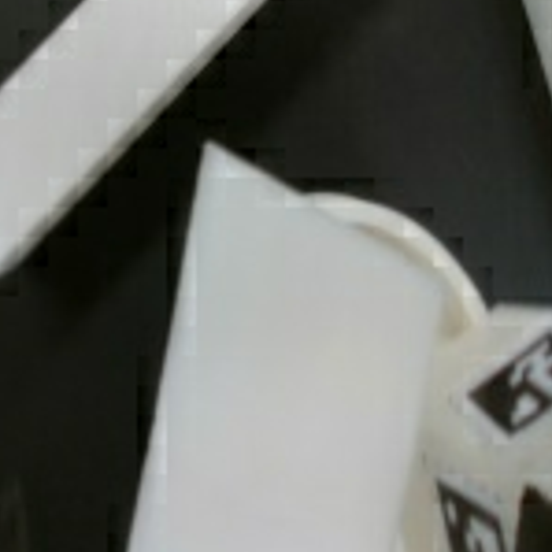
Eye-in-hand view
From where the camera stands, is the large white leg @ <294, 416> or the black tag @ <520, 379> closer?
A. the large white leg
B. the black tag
A
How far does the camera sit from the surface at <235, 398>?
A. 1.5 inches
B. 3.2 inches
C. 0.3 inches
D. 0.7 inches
B
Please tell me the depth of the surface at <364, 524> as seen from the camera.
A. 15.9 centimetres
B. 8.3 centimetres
B
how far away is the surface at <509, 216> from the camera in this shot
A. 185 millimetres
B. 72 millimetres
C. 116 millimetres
A
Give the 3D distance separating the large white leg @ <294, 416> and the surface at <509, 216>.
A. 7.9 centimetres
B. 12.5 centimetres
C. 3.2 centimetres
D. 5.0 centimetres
B
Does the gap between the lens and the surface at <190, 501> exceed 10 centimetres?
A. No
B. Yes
A
